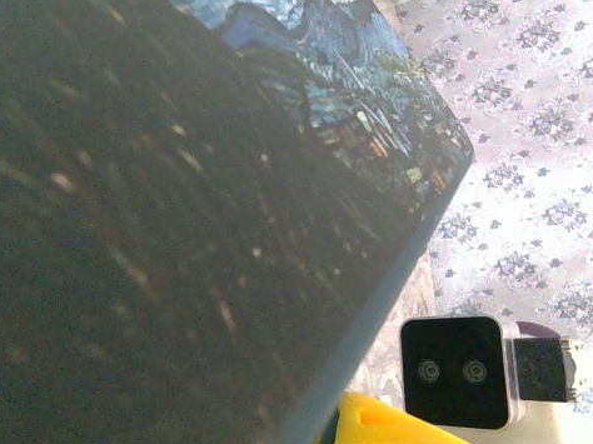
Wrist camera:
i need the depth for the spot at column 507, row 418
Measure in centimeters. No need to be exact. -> About 16 centimeters.
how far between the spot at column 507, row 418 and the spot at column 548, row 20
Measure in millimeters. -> About 602 millimeters apart.
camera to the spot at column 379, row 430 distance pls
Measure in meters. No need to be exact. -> The camera is 0.07 meters from the spot at column 379, row 430.
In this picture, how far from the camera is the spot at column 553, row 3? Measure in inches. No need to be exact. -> 24 inches, roughly.
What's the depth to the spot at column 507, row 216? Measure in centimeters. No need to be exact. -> Somewhere near 62 centimeters.
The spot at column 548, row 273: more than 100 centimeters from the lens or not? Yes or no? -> No
